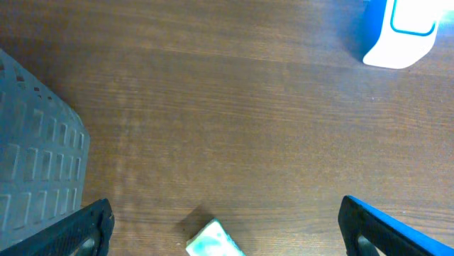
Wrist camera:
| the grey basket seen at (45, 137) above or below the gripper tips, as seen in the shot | Above |
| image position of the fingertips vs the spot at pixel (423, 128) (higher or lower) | Lower |
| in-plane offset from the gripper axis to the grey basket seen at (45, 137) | Left: 6.8 in, down: 1.2 in |
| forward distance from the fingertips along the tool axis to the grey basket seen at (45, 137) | 4.6 in |
